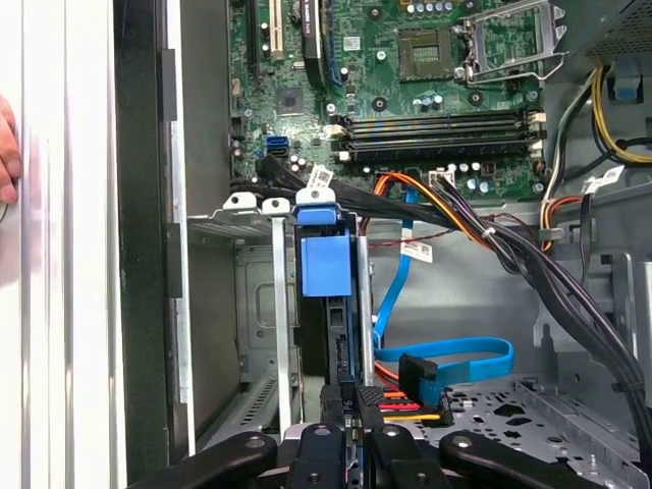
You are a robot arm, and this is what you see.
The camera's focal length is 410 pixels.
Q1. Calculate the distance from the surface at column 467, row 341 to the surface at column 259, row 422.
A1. 123mm

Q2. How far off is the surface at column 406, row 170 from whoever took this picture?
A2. 296mm

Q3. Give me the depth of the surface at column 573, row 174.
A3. 315mm

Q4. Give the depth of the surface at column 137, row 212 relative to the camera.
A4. 168mm

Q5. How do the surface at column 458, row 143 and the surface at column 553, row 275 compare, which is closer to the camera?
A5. the surface at column 553, row 275

